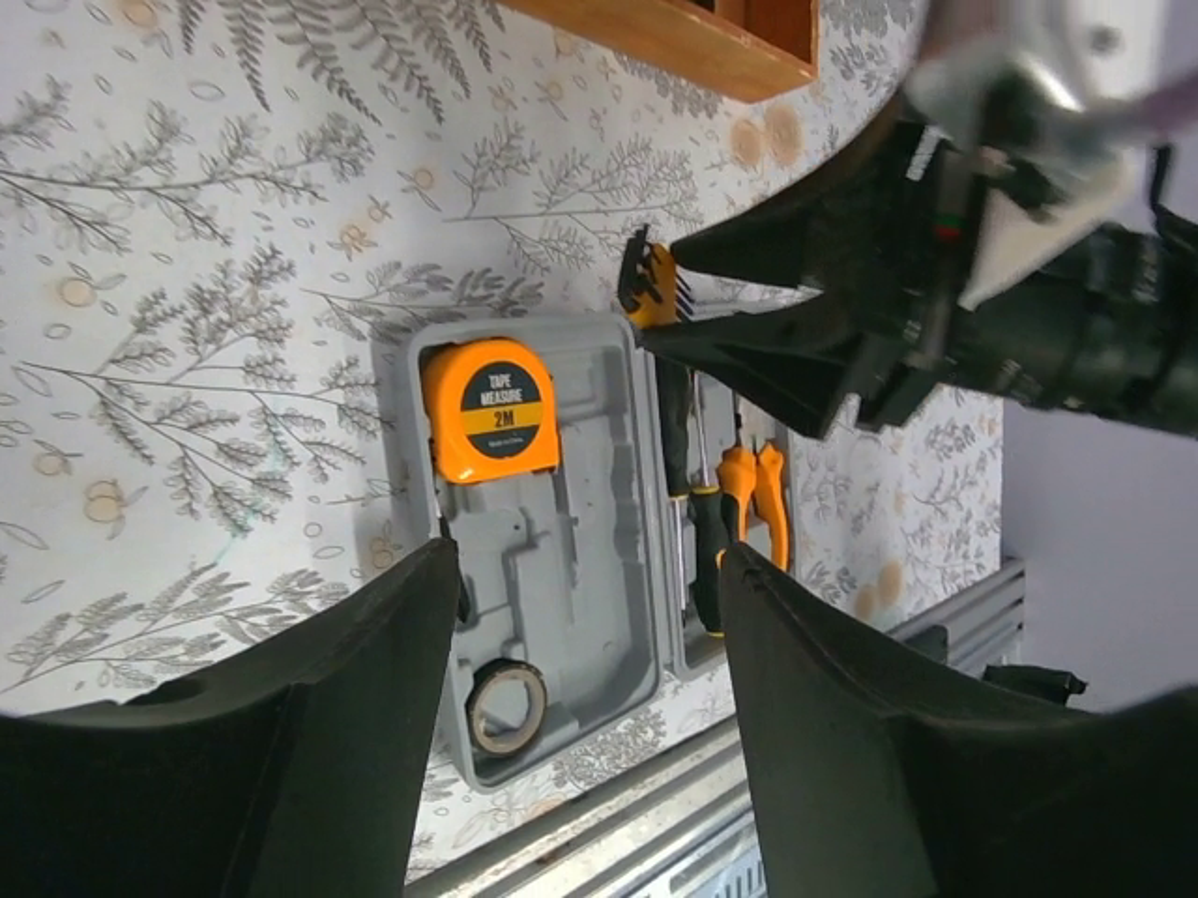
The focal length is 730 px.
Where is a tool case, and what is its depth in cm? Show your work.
Pixel: (575, 593)
Edge pixels: (488, 321), (593, 734)
Apparent size = sqrt((593 - 488)^2 + (734 - 321)^2) = 426 px
True size ≈ 20.4 cm
Distance = focal length * true size / apparent size = 730 * 20.4 / 426 = 35.0 cm
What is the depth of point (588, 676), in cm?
35.6
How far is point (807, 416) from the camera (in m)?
0.270
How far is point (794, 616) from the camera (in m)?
0.099
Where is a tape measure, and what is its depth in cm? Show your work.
Pixel: (489, 388)
Edge pixels: (479, 340), (501, 475)
Apparent size = sqrt((501 - 479)^2 + (475 - 340)^2) = 137 px
True size ≈ 5.6 cm
Distance = focal length * true size / apparent size = 730 * 5.6 / 137 = 29.8 cm
